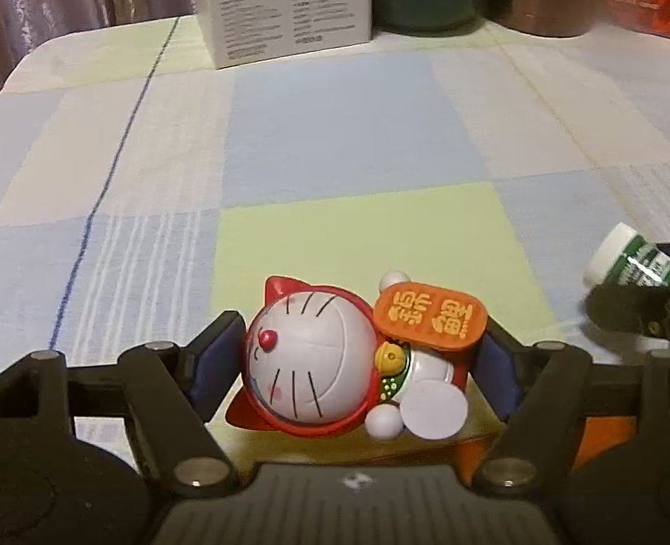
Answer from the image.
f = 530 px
Prompt: Estimate depth: point <345, 62>. Answer in cm.
Response: 37.8cm

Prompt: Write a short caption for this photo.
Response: A robotic gripper holds a red and white cat figurine sideways over a checked tablecloth.

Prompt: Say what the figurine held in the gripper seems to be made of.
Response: Glossy, painted plastic

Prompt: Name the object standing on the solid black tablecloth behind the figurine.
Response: The tablecloth isn't solid black; it has a pattern of pale blue, green and white checks, and a white box with printed text stands on it at the back.

